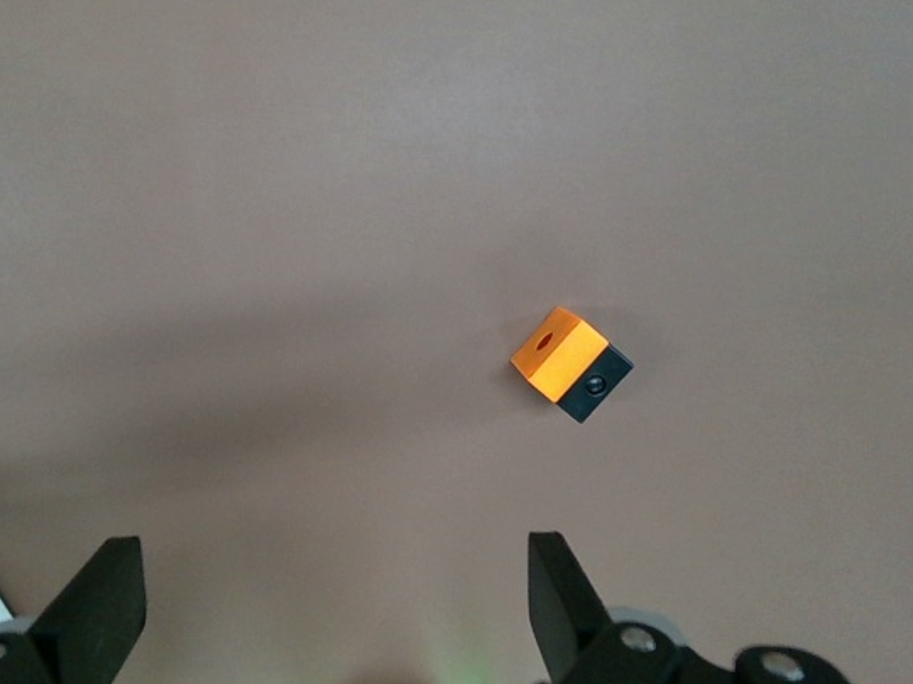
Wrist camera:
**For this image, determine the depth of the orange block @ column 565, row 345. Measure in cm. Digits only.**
56.8

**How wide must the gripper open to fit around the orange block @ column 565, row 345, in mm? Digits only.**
72

